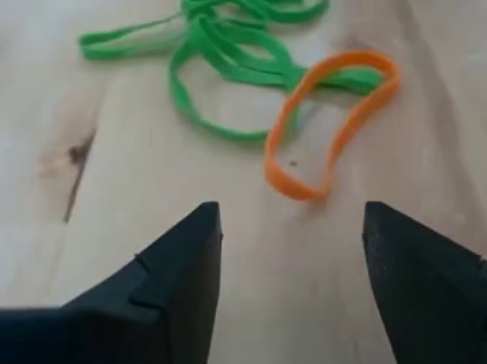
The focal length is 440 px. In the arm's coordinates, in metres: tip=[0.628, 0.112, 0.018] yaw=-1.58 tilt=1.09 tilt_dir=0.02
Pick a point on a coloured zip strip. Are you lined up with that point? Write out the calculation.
Coloured zip strip: pixel (286, 185)
Spot straight below the gripper: (301, 260)
Offset right in the picture ≈ -0.003 m
Offset up in the picture ≈ 0.023 m
Picture right, in the arm's axes = (cos(yaw), sin(yaw)) = (cos(-1.58), sin(-1.58)) = (-0.009, -1.000)
Picture up, in the arm's axes = (-sin(yaw), cos(yaw)) = (1.000, -0.009)
Move = offset right × picture right + offset up × picture up = -0.003 × (-0.009, -1.000) + 0.023 × (1.000, -0.009) = (0.023, 0.003) m
Goal = tip + move = (0.628, 0.112) + (0.023, 0.003) = (0.651, 0.115) m
Distance to move = √(0.023² + 0.003²) = 0.023 m
Lined up (within 0.02 m)? 0.023 ≥ 0.02, so no
